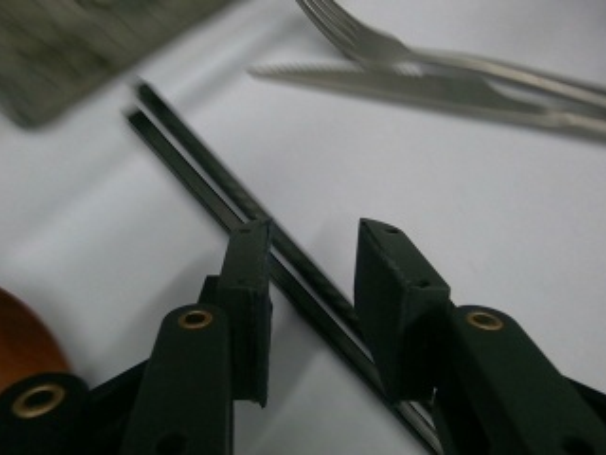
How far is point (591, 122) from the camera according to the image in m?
0.175

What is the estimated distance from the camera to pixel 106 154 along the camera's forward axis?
0.143 m

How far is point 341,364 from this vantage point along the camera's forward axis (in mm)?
123

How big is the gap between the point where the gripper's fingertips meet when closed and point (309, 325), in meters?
0.026

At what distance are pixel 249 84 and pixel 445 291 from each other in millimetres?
124

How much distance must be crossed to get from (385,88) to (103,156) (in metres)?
0.114

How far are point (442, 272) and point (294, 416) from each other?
0.067 meters

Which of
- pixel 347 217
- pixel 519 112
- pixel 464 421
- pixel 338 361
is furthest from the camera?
pixel 519 112

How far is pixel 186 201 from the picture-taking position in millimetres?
139

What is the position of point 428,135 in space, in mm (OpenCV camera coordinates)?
(50, -36, 166)

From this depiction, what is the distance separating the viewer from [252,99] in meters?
0.162

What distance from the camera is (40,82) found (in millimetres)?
128

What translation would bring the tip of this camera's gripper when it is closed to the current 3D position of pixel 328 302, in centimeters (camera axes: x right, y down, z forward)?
(0.5, 1.6, 1.6)

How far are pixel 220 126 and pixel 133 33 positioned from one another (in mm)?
45

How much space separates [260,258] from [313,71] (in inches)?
4.56

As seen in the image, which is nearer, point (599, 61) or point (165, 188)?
point (165, 188)

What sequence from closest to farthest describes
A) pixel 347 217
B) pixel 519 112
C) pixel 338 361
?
pixel 338 361 → pixel 347 217 → pixel 519 112

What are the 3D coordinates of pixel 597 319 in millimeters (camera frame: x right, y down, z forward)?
(97, 30, 141)

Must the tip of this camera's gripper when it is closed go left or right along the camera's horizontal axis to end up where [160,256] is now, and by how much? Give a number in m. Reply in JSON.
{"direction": "left", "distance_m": 0.049}

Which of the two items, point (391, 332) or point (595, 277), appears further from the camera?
point (595, 277)

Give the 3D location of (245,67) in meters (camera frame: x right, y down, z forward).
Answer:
(-0.024, -0.066, 0.169)

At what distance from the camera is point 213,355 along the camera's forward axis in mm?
61

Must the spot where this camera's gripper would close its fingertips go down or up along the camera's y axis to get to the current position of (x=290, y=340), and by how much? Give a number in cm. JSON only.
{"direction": "down", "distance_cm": 2.6}

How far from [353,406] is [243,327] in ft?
0.200

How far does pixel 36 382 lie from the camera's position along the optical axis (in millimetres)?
60

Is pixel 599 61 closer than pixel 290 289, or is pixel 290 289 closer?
pixel 290 289

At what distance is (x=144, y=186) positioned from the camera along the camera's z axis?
13.9cm
